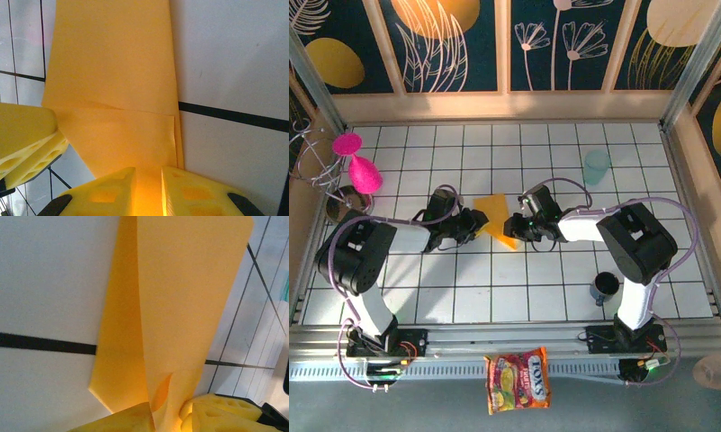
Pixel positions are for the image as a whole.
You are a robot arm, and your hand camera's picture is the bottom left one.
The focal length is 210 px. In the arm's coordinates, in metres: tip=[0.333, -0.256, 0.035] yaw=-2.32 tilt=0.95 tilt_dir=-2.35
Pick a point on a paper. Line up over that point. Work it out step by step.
Paper: pixel (176, 307)
Where the gripper would land: (135, 391)
Gap right in the picture ~ 0.034 m
Gap up in the picture ~ 0.034 m
Picture right, in the arm's axes = (cos(yaw), sin(yaw)) = (cos(-2.32), sin(-2.32)) = (-0.681, -0.732)
Picture up, in the arm's axes = (-sin(yaw), cos(yaw)) = (0.732, -0.681)
Move = gap right * picture right + gap up * picture up = 0.034 * (-0.681, -0.732) + 0.034 * (0.732, -0.681) = (0.002, -0.048) m
New position = tip + move = (0.333, -0.256) + (0.002, -0.048) = (0.335, -0.304) m
Distance to move = sqrt(0.002**2 + (-0.048)**2) = 0.048 m
Lined up already (within 0.02 m)? 0.048 >= 0.02, so no
